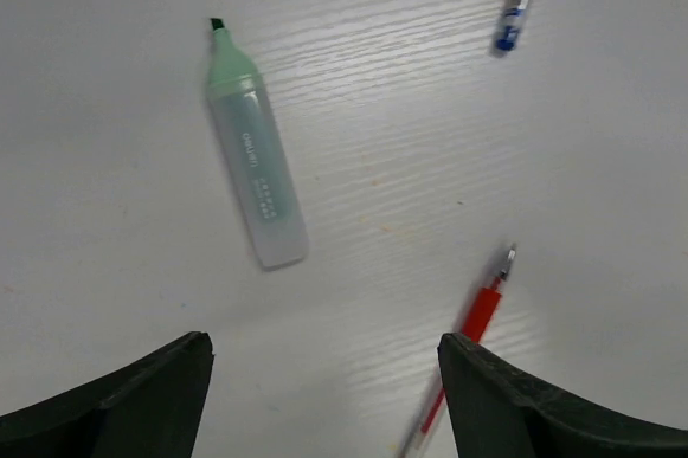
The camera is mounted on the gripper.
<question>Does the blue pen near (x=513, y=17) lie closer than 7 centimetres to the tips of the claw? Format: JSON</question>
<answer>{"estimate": false}</answer>
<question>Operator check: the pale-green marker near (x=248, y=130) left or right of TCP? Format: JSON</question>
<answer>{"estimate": "left"}</answer>
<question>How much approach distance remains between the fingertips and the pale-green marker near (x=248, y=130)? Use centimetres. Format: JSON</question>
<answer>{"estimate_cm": 9.8}</answer>
